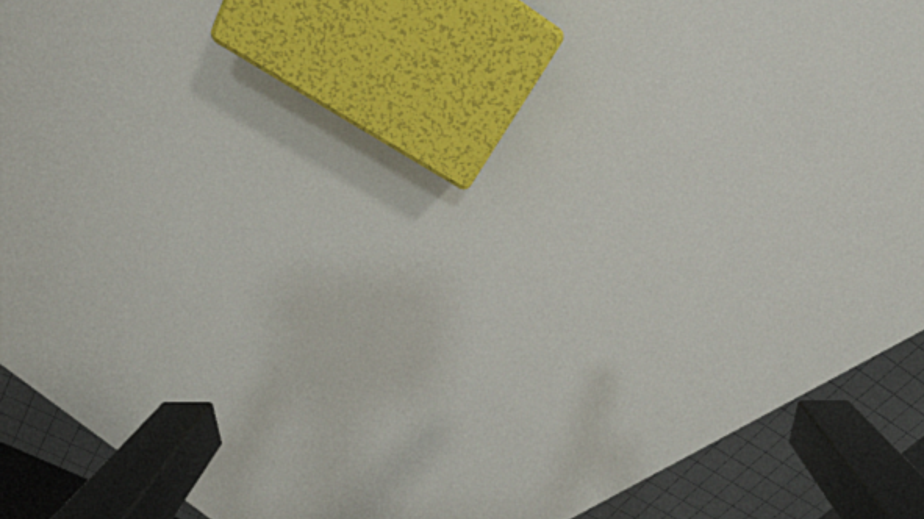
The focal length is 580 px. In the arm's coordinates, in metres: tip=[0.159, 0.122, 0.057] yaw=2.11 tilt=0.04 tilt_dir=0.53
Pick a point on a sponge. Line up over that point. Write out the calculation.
Sponge: at (383, 27)
Where the gripper would land: (503, 204)
Error right in the image ≈ -0.033 m
Error up in the image ≈ 0.064 m
Image right, in the arm's axes = (cos(yaw), sin(yaw)) = (cos(2.11), sin(2.11)) = (-0.513, 0.858)
Image up, in the arm's axes = (-sin(yaw), cos(yaw)) = (-0.858, -0.513)
Move = error right × image right + error up × image up = -0.033 × (-0.513, 0.858) + 0.064 × (-0.858, -0.513) = (-0.038, -0.061) m
New position = tip + move = (0.159, 0.122) + (-0.038, -0.061) = (0.121, 0.061) m
Distance to move = √((-0.038)² + (-0.061)²) = 0.072 m
Lined up before moving (within 0.02 m)? 0.072 ≥ 0.02, so no
